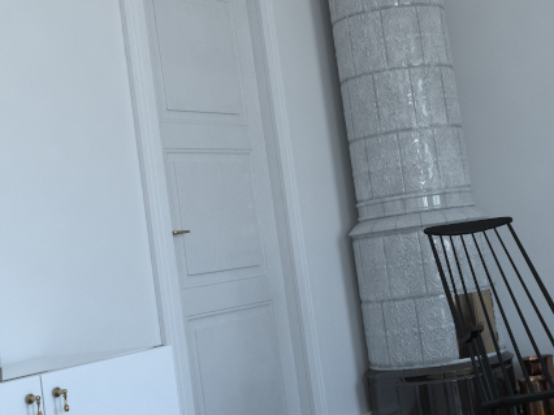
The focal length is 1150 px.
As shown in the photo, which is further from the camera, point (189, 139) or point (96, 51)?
point (189, 139)

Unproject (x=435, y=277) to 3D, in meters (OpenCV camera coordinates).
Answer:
(0.77, 0.34, 5.60)

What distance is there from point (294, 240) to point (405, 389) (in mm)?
916

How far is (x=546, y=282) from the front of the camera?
5948mm

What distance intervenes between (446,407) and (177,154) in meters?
1.82

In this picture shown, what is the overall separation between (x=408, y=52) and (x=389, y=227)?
2.90 feet

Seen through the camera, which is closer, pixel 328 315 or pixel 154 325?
pixel 154 325

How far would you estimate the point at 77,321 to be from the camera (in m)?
4.24

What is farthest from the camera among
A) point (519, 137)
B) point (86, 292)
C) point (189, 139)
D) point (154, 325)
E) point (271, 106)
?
point (519, 137)

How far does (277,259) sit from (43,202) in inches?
63.8

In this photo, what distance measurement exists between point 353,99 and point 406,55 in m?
0.36

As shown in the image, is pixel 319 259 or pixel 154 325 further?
pixel 319 259

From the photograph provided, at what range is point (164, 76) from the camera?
496 cm

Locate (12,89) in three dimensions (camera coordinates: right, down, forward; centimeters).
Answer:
(-94, -42, 411)

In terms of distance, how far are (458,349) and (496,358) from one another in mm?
223

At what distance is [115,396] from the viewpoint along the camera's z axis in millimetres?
3519

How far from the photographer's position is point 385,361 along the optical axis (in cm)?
573

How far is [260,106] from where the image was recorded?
220 inches

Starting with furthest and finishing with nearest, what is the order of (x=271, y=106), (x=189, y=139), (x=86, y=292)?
(x=271, y=106)
(x=189, y=139)
(x=86, y=292)

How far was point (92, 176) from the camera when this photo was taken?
441cm

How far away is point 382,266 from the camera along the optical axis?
5.70 meters

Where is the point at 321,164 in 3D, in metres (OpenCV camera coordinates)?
(0.23, -0.22, 5.91)

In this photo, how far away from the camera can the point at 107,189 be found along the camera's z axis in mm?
4472
